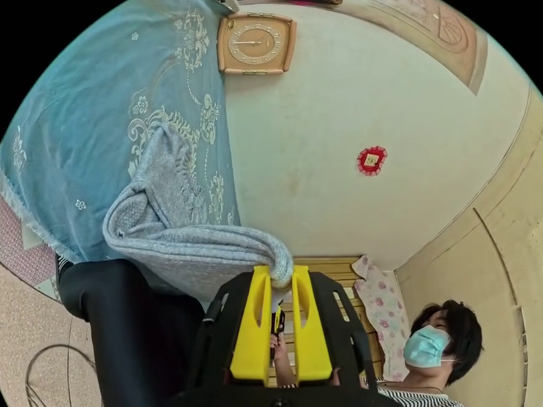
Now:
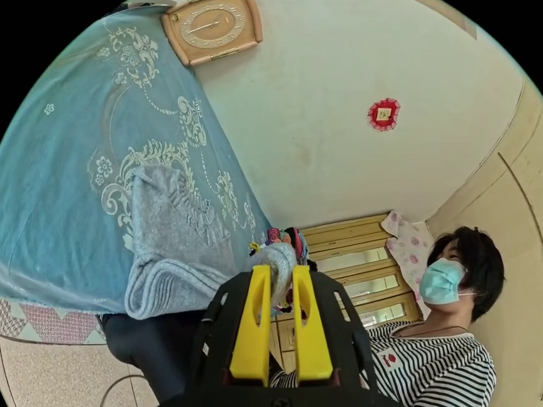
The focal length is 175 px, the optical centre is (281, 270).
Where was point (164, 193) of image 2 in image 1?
[172, 154]
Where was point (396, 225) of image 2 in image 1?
[366, 268]
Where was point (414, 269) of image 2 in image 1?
[378, 311]
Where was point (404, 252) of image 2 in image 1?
[370, 295]
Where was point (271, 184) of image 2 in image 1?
[256, 205]
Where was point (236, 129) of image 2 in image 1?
[240, 144]
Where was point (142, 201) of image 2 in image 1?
[157, 146]
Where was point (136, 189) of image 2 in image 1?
[156, 136]
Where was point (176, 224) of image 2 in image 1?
[172, 184]
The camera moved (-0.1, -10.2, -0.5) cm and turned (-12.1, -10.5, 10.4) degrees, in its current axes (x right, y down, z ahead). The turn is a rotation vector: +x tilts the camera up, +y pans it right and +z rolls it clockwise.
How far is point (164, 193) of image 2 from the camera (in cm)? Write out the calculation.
In image 1: (172, 154)
Lens distortion: too large to triangulate
Depth: about 23.3 cm
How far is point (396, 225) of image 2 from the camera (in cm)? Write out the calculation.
In image 1: (366, 268)
Lens distortion: too large to triangulate
Depth: about 146.3 cm
